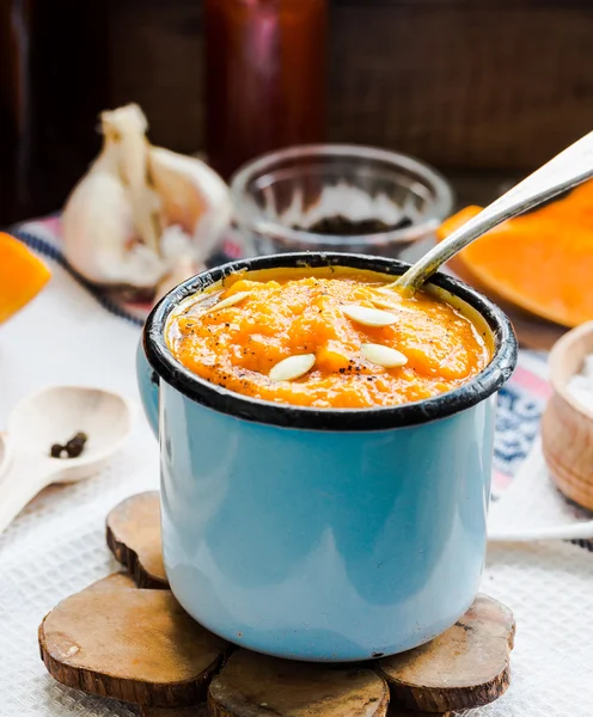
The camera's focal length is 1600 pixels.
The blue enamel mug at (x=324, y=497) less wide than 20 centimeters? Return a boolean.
True
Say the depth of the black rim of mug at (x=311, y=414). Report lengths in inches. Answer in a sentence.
Seen from the camera, the black rim of mug at (x=311, y=414) lies at a depth of 14.2 inches.
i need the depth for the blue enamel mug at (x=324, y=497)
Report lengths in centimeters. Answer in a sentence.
Measured from the camera, the blue enamel mug at (x=324, y=497) is 37.1 centimeters away.
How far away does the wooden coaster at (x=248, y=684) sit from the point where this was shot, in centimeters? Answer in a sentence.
The camera is separated from the wooden coaster at (x=248, y=684) by 39.0 centimeters.
